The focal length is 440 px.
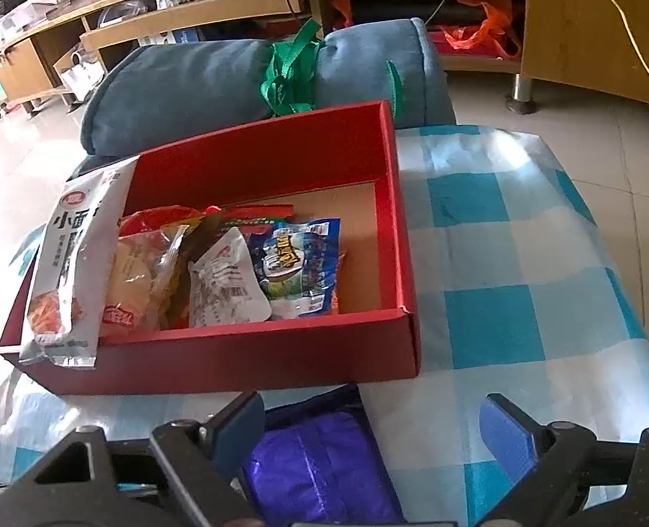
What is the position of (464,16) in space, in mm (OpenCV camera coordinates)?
(254, -483, 720)

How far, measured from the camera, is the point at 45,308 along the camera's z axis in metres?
0.225

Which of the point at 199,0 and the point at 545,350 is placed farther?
the point at 199,0

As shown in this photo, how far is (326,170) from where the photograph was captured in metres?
0.347

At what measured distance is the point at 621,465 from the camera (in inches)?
2.80

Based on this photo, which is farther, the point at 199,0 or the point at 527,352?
the point at 199,0

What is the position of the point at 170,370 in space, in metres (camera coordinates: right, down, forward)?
(-0.091, 0.060, 0.240)

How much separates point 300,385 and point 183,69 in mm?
344

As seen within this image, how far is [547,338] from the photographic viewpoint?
0.235 m

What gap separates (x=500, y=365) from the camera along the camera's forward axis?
23.3 centimetres

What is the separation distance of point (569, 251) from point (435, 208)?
0.339 ft

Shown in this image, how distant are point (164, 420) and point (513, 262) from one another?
0.830 feet

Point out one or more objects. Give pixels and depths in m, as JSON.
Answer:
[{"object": "rolled blue cushion", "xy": [250, 72], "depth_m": 0.407}, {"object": "white bag", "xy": [73, 255], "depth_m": 0.231}, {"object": "purple packet", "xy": [320, 473], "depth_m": 0.206}, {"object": "low wooden cabinet", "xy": [633, 19], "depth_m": 0.506}]

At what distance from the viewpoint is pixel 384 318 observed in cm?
19.2

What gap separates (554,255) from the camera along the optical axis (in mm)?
265

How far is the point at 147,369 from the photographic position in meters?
0.241

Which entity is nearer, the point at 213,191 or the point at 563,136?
the point at 213,191

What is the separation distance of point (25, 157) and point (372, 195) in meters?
1.522
